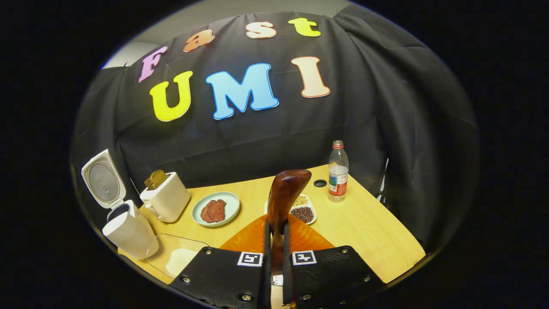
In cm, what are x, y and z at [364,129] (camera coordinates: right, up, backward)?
(47.9, 16.7, -61.8)

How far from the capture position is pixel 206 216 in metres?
0.41

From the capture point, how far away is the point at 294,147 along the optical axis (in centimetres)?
74.5

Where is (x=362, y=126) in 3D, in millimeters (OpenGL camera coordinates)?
(468, 184, -626)

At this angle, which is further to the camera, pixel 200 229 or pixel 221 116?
pixel 221 116

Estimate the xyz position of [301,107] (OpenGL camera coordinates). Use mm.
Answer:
(137, 293, -681)

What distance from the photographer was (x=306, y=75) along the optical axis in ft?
2.04

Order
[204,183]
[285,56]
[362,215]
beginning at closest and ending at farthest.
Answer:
[362,215], [285,56], [204,183]

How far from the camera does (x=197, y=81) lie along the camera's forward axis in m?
0.58

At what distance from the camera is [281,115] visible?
0.69 m

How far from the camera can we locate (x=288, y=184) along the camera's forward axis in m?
0.09

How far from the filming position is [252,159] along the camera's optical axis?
75.0cm

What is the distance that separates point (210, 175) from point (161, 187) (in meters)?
0.38

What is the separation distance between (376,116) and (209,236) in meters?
0.93

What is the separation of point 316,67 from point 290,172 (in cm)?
80.6

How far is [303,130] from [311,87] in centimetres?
27.4

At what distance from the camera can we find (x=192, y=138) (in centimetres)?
67.8

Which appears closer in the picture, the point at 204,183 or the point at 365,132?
the point at 365,132

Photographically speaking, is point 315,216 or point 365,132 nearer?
point 315,216

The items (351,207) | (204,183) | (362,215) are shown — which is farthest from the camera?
(204,183)

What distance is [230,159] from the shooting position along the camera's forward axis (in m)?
0.74

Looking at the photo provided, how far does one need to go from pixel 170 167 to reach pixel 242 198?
0.58 m
